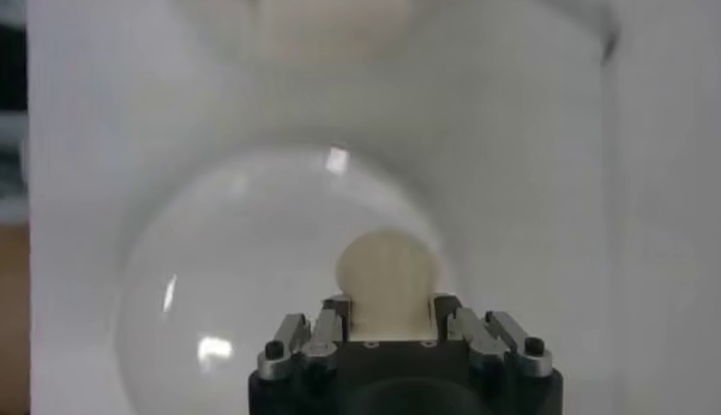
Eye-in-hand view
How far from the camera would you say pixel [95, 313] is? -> 36.1 cm
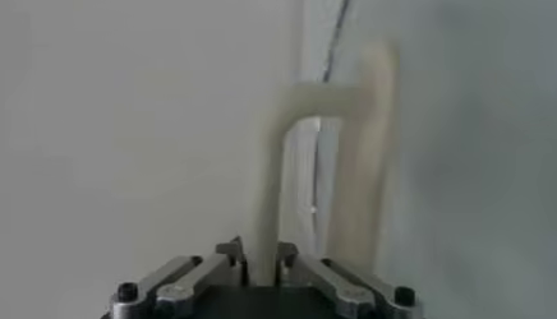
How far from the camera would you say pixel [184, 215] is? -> 50.8 cm
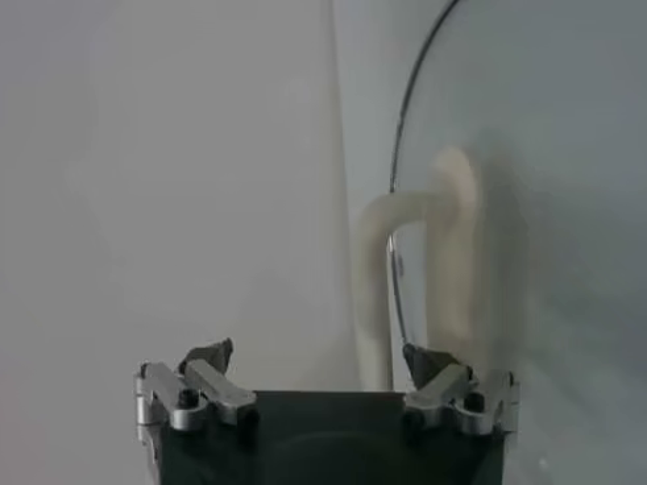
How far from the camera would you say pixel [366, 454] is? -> 13.4 cm
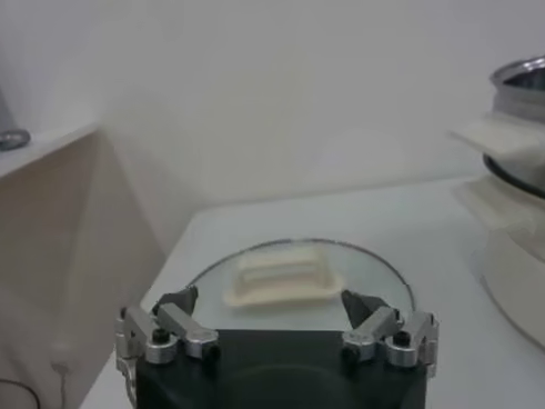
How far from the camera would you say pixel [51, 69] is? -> 63.5 cm
